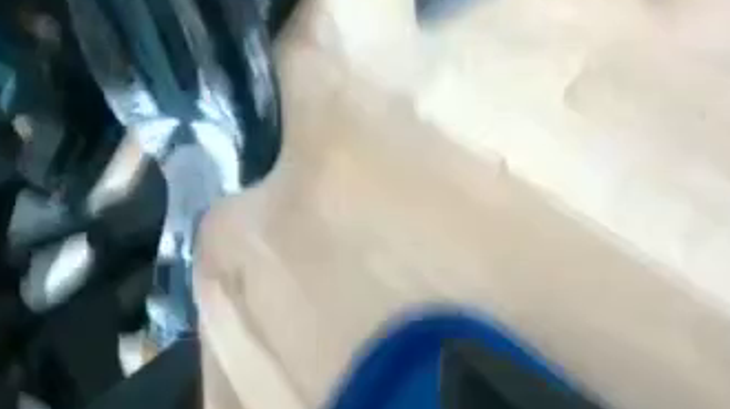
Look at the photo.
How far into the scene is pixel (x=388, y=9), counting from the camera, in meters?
roughly 0.54 meters
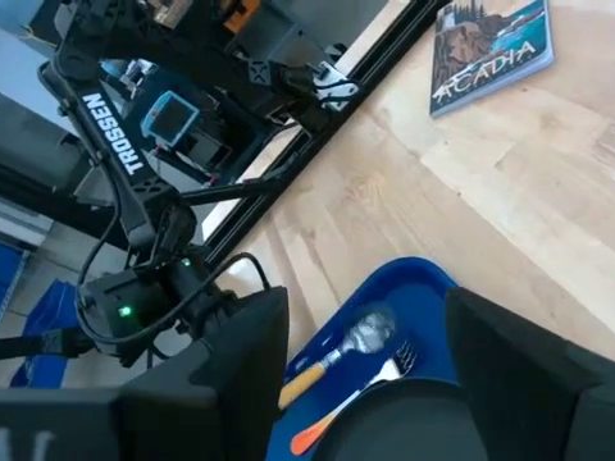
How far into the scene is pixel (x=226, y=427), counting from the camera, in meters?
roughly 0.06 meters
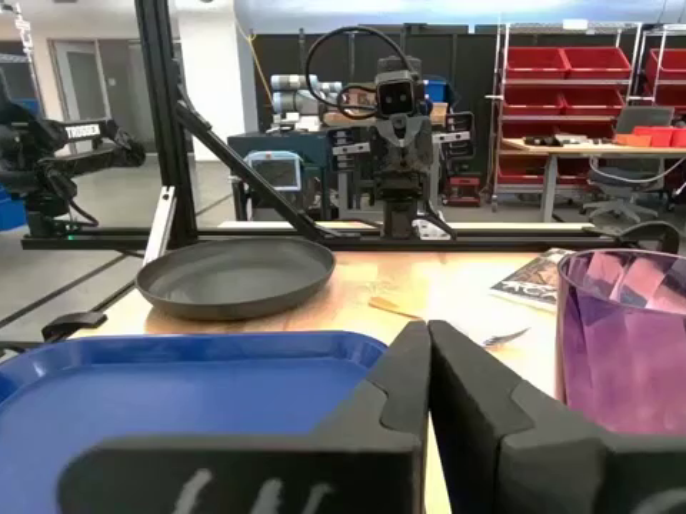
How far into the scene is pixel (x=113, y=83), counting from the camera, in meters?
roughly 4.71 meters
